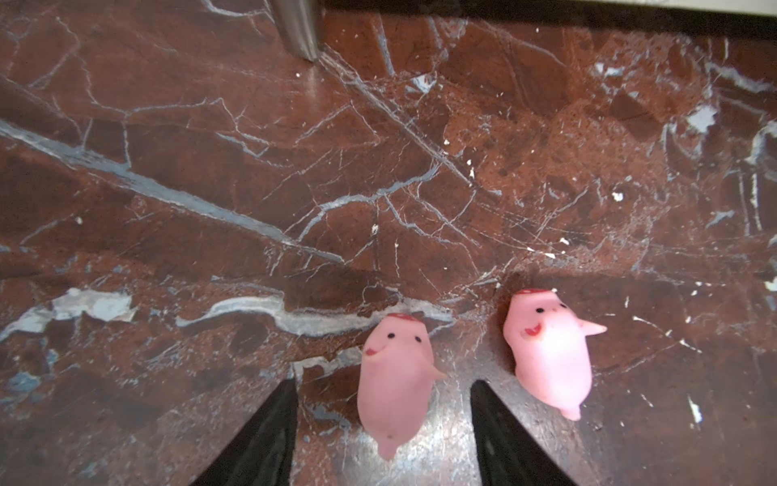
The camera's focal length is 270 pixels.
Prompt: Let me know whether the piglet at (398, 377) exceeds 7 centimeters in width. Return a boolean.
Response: false

